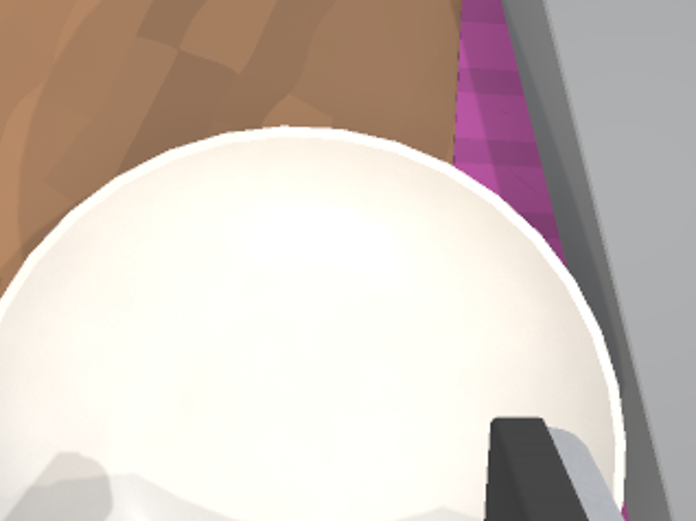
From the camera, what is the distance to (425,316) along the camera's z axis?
32.9cm

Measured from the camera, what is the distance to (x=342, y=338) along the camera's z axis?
33.1 cm

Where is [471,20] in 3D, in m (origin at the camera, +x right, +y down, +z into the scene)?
(0.041, -0.080, 0.339)

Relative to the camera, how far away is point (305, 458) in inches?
12.98

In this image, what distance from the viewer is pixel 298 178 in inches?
12.20

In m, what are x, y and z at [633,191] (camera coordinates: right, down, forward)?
(0.083, -0.020, 0.294)

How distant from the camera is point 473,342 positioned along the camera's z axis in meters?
0.326

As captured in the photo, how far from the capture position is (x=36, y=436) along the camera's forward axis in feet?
1.009

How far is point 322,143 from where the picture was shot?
296 mm

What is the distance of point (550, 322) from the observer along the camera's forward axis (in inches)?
12.15

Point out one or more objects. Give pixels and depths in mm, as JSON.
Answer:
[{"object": "bowl", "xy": [274, 417], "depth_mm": 329}]
